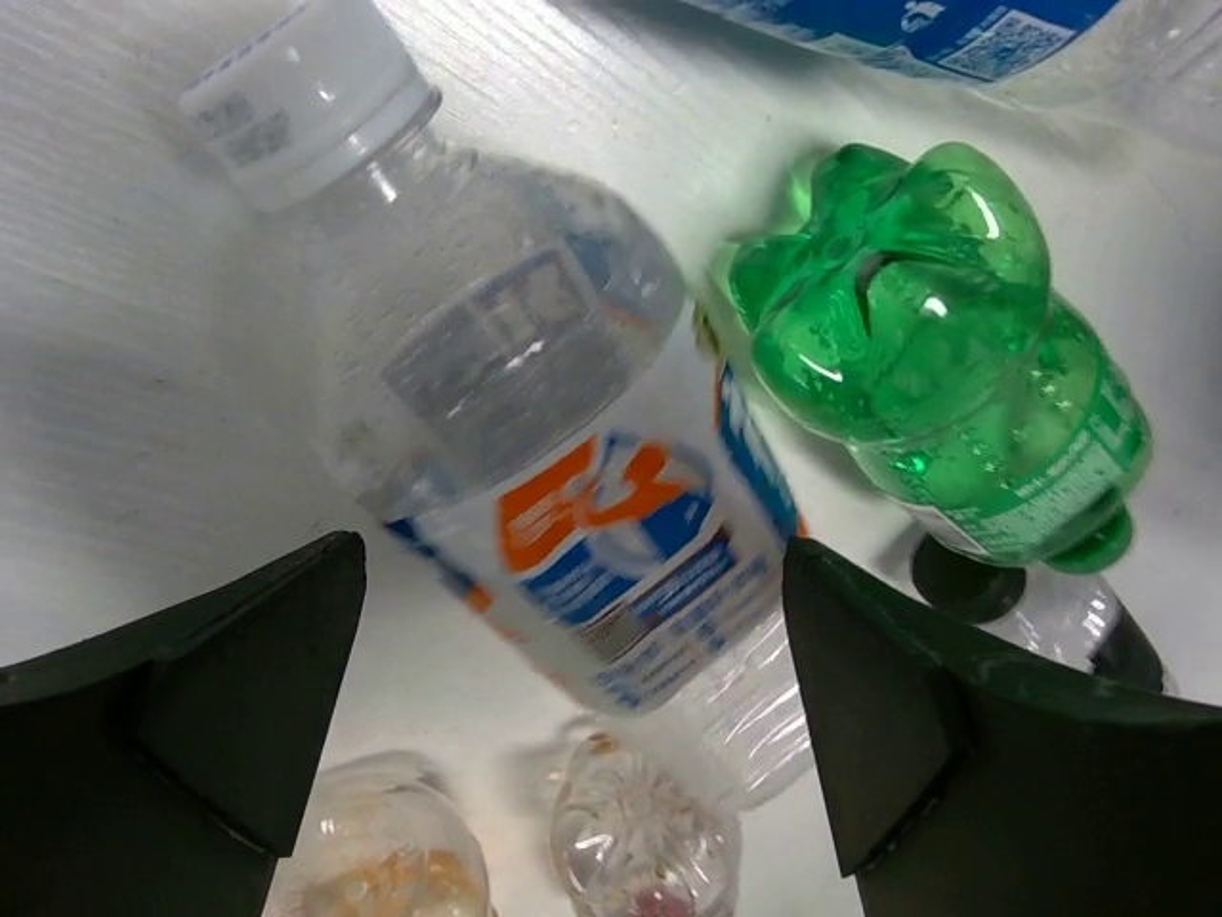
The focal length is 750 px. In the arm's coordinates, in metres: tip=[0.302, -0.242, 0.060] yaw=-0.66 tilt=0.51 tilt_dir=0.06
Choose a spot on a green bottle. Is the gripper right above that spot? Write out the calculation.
Green bottle: pixel (913, 333)
Where the gripper would land: (569, 550)
Offset right in the image ≈ 0.067 m
Offset up in the image ≈ 0.039 m
Image right, in the arm's axes = (cos(yaw), sin(yaw)) = (cos(-0.66), sin(-0.66)) = (0.790, -0.613)
Image up, in the arm's axes = (-sin(yaw), cos(yaw)) = (0.613, 0.790)
Move = offset right × image right + offset up × image up = 0.067 × (0.790, -0.613) + 0.039 × (0.613, 0.790) = (0.077, -0.010) m
Target = tip + move = (0.302, -0.242) + (0.077, -0.010) = (0.379, -0.252) m
Length of the move = √(0.077² + (-0.010)²) = 0.078 m
Lined up (within 0.02 m)? 0.078 ≥ 0.02, so no
